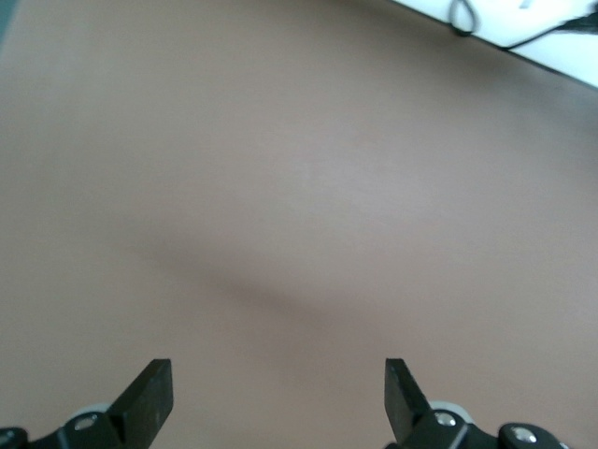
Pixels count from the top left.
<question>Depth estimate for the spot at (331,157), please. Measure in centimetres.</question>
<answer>It's about 53.0 centimeters away.</answer>
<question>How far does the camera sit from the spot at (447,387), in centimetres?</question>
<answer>53.8 centimeters from the camera.</answer>
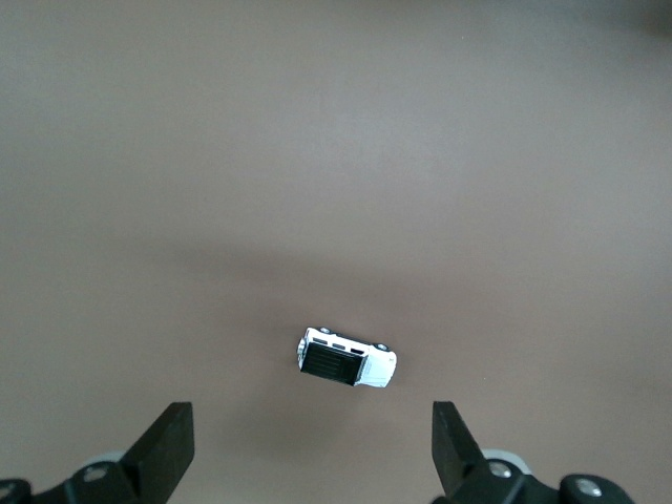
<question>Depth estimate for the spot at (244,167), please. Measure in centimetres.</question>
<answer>It's about 51.9 centimeters away.</answer>
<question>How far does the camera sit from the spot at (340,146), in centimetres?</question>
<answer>51.7 centimeters from the camera.</answer>
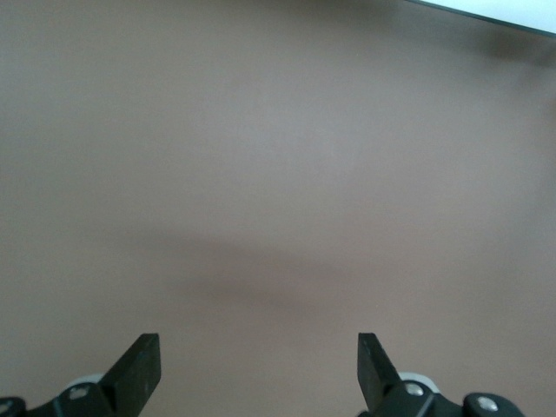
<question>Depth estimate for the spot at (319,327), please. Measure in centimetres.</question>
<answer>It's about 62.0 centimeters away.</answer>
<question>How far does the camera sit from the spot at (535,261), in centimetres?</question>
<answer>62.6 centimeters from the camera.</answer>
